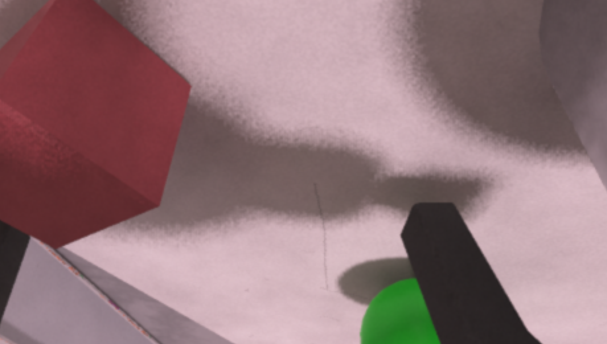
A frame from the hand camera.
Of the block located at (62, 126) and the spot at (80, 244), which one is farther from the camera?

The spot at (80, 244).

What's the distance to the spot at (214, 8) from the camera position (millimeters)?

82 millimeters.

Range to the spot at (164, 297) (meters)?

0.193 meters.

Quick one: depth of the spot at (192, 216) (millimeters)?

141 millimeters.

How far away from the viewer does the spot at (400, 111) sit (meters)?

0.104 meters.

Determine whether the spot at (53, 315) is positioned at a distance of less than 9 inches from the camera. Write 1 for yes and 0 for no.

1

